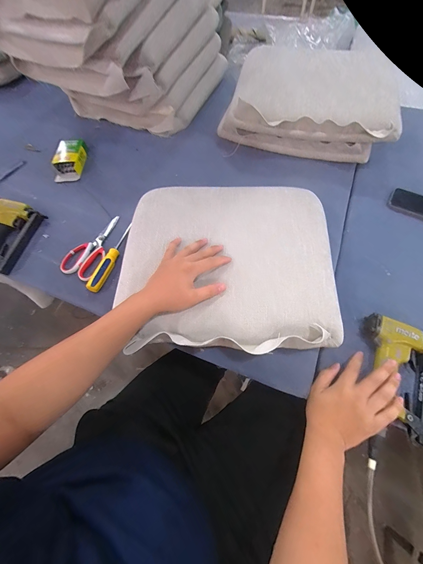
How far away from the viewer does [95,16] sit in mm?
517

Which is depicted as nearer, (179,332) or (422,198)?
(179,332)

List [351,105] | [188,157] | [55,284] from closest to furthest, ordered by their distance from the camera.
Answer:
[55,284]
[351,105]
[188,157]

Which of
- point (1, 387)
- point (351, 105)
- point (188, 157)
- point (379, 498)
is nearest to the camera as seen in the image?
point (1, 387)

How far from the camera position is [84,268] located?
1.873 ft

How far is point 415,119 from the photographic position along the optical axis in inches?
30.84

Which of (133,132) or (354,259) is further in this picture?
(133,132)

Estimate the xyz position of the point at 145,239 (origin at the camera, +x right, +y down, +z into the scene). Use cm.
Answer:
(-14.7, -9.4, 52.2)

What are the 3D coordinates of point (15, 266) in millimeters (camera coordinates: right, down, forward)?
(-506, -41, 612)

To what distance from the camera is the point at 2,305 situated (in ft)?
4.515

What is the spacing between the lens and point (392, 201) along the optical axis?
652mm

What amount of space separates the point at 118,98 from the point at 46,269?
541 mm

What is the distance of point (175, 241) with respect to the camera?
0.507 m

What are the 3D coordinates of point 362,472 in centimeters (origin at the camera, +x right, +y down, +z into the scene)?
(65.8, 82.8, 102.9)

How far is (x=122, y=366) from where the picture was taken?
1194 mm

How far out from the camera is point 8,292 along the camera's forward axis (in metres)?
1.341

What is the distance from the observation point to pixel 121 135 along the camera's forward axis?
2.630ft

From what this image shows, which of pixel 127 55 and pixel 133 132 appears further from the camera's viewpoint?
pixel 133 132

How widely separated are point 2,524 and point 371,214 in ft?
2.778

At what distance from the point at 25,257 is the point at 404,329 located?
884 mm

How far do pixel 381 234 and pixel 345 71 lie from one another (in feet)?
1.671

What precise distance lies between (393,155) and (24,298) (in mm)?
1822

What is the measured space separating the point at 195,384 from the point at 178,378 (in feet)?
0.184
